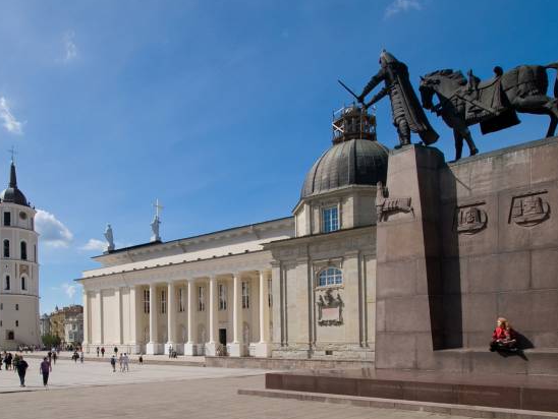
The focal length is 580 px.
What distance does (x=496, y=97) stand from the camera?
47.0 feet

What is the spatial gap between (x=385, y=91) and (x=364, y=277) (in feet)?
94.6

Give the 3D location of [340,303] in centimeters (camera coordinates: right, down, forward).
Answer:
(479, 732, 4498)

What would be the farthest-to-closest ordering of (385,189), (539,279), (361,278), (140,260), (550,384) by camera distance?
(140,260), (361,278), (385,189), (539,279), (550,384)

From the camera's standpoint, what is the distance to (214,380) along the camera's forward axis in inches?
1084

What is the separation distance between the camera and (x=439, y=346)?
13.9m

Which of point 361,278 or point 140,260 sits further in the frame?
point 140,260

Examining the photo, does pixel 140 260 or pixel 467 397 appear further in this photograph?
pixel 140 260

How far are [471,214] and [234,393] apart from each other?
9733 millimetres

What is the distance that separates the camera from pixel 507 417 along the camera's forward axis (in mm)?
10666

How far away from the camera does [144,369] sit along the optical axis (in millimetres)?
42860

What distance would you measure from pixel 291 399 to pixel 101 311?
6976cm

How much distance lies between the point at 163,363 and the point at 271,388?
119 feet

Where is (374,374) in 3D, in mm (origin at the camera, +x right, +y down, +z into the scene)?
(2317, 4028, 14065)

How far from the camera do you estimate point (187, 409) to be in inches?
599

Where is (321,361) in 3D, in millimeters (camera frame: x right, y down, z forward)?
(2532, 9127, 34673)

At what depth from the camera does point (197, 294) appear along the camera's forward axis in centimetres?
6959

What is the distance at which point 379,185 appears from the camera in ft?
51.0

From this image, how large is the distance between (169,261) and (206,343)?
37.5ft

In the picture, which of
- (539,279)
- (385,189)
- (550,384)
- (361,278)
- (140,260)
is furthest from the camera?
(140,260)

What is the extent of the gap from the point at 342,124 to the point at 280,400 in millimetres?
48568

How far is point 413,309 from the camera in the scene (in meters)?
14.3

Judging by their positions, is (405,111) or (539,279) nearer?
(539,279)
